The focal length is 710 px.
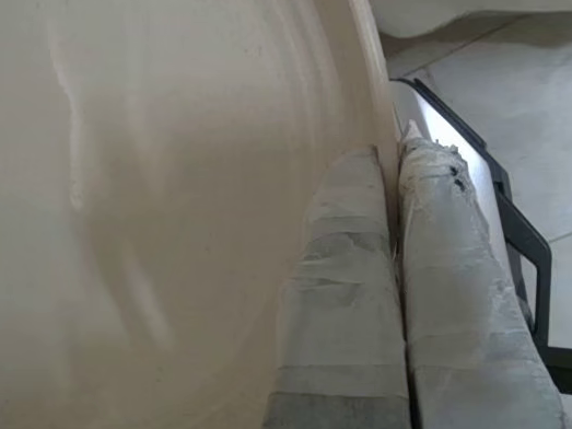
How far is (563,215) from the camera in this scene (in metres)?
1.042

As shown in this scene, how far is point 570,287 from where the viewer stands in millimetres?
1049

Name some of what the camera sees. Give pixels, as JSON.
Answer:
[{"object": "cream plate", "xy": [13, 165]}]

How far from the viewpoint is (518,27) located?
3.386 ft

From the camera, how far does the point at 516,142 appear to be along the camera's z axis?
1.058 metres

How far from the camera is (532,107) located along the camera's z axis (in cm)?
104.3
